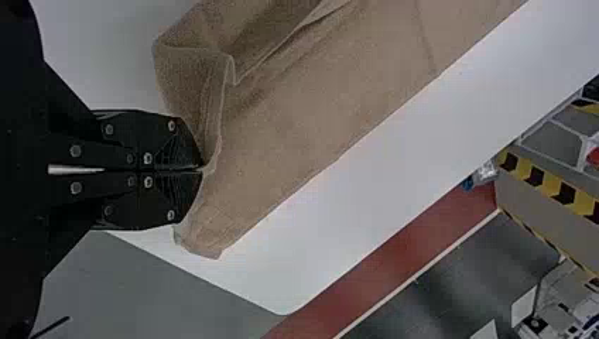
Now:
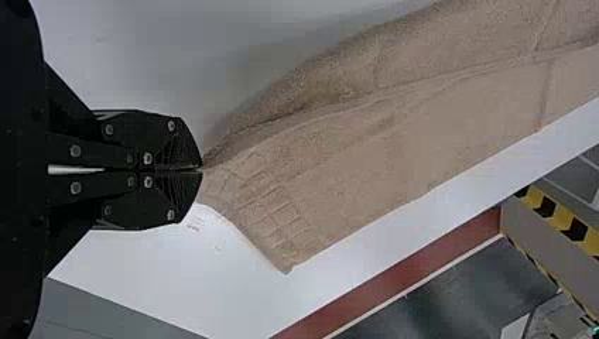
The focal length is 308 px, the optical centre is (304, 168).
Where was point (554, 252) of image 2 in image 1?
[548, 218]
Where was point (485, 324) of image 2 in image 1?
[495, 301]
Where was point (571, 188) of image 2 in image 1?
[555, 156]
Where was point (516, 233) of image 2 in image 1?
[512, 207]
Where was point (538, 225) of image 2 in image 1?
[532, 195]
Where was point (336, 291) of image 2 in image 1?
[359, 254]
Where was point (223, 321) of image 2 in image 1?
[268, 287]
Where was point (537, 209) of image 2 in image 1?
[527, 179]
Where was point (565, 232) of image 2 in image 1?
[556, 197]
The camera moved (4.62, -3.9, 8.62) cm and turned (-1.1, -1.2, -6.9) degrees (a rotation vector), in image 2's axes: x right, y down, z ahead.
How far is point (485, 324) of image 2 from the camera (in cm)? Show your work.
Same point in image 1: (495, 301)
Lens distortion: small
Corrected for the turn = (495, 301) rotated by (1.1, 1.2, 6.9) degrees = (485, 318)
Parallax in y = 318 - 324 = -6 px, too small to triangulate
Estimated depth ≈ 462.8 cm
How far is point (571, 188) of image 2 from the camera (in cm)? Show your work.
Same point in image 1: (555, 156)
Lens distortion: small
Corrected for the turn = (555, 156) rotated by (1.1, 1.2, 6.9) degrees = (566, 181)
Parallax in y = 181 - 188 = -7 px, too small to triangulate
Estimated depth ≈ 183.5 cm
